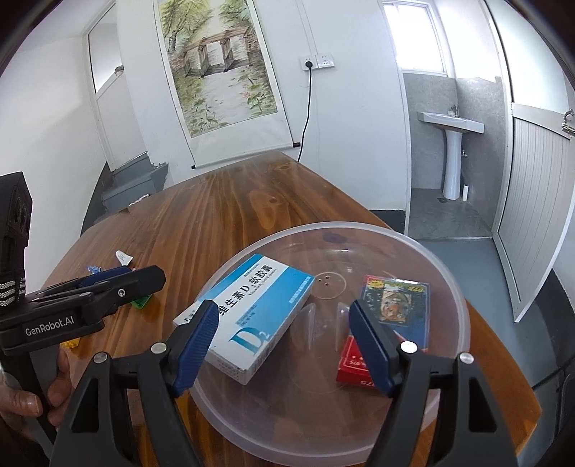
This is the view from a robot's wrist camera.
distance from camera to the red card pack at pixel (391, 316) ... 14 cm
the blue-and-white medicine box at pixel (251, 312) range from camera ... 15 cm
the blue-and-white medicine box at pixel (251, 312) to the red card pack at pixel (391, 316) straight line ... 10 cm
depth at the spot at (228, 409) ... 13 cm
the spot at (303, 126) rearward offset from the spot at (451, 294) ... 97 cm
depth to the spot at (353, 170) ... 118 cm
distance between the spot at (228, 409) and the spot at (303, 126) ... 127 cm
